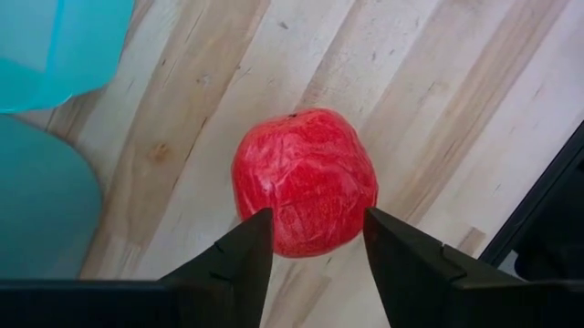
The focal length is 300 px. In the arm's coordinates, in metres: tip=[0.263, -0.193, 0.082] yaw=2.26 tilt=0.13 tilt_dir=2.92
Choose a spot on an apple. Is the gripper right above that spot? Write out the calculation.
Apple: at (304, 182)
Going straight down, the gripper lands at: (313, 197)
Error right in the picture: about -0.003 m
Error up in the picture: about 0.007 m
Picture right, in the arm's axes = (cos(yaw), sin(yaw)) = (cos(2.26), sin(2.26)) = (-0.636, 0.772)
Picture up, in the arm's axes = (-sin(yaw), cos(yaw)) = (-0.772, -0.636)
Move = error right * picture right + error up * picture up = -0.003 * (-0.636, 0.772) + 0.007 * (-0.772, -0.636) = (-0.003, -0.007) m
New position = tip + move = (0.263, -0.193) + (-0.003, -0.007) = (0.260, -0.200) m
Distance to move = sqrt((-0.003)^2 + (-0.007)^2) = 0.008 m
Lined up (within 0.02 m)? 0.008 < 0.02, so yes
